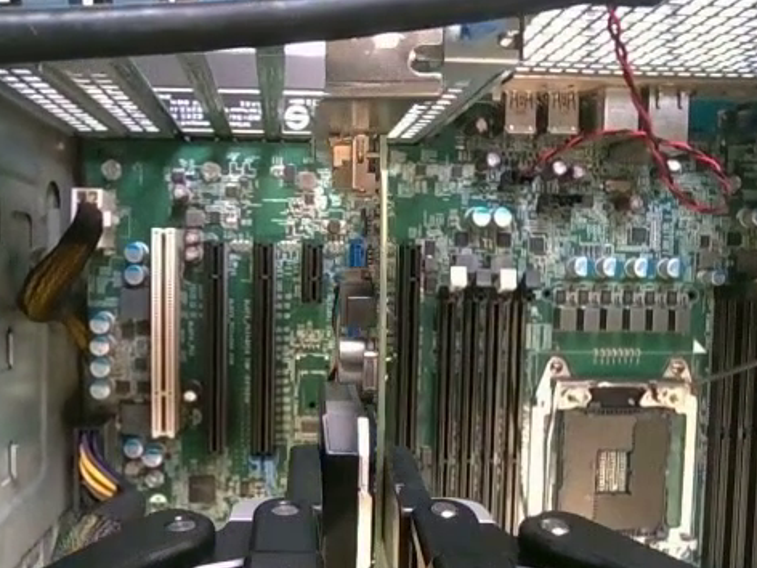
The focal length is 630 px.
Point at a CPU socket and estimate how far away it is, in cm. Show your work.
Location: (616, 461)
Edge pixels: (526, 454), (696, 460)
Size in the image = √((696 - 526)² + (460 - 454)²) = 170 px
Actual size ≈ 7.9 cm
Distance = focal length · actual size / size in the image = 630 · 7.9 / 170 = 29.3 cm
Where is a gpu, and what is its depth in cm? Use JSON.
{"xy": [347, 470], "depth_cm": 14.2}
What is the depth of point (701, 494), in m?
0.283
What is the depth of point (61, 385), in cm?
26.0
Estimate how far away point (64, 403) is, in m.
0.264
